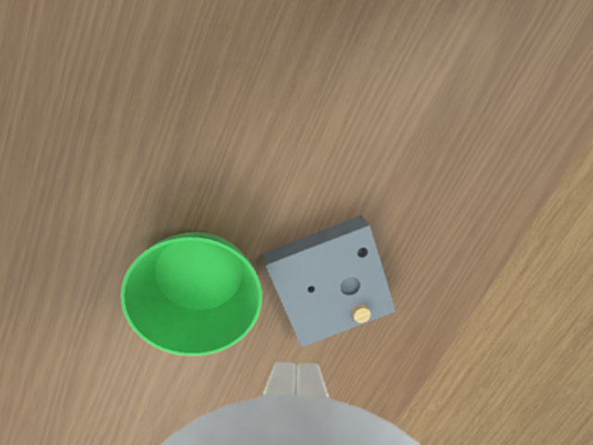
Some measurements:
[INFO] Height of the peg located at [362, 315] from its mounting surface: 0.6cm
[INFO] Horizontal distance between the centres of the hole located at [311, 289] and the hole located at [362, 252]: 5.3cm
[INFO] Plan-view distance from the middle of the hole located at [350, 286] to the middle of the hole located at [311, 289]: 3.4cm
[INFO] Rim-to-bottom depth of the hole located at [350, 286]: 0.5cm
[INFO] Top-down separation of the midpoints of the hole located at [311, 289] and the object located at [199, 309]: 9.3cm
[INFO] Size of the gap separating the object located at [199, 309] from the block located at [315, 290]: 1.0cm
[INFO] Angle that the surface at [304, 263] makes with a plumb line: 90 deg
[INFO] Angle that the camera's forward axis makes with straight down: 22 deg
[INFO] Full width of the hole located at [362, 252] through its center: 0.9cm
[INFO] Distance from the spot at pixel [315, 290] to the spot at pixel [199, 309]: 10.4cm
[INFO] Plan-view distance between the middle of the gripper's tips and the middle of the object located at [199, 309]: 7.5cm
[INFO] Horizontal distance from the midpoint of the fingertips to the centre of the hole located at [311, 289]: 6.6cm
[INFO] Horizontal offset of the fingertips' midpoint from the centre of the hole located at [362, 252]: 8.0cm
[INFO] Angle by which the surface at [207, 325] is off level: 70 deg
